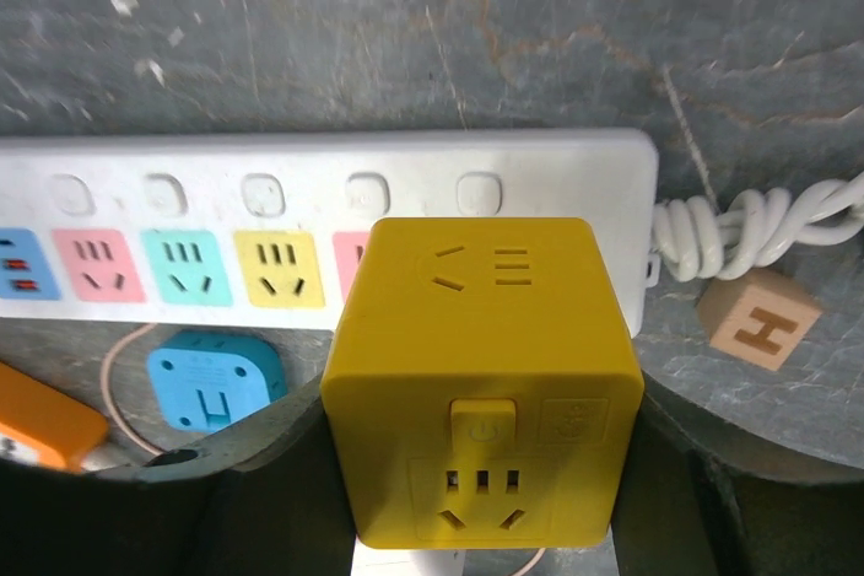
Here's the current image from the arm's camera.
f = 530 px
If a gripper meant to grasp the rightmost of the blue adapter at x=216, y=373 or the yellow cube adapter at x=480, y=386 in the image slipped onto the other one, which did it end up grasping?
the blue adapter
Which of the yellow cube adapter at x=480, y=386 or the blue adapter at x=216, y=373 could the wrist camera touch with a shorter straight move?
the yellow cube adapter
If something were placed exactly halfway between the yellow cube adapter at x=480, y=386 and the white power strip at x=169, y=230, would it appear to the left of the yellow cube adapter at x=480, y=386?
yes
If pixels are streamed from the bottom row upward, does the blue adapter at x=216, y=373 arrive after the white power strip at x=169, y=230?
no
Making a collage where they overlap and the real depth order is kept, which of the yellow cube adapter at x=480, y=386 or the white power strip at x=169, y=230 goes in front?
the yellow cube adapter
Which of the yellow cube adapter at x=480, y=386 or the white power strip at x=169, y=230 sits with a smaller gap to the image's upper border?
the white power strip
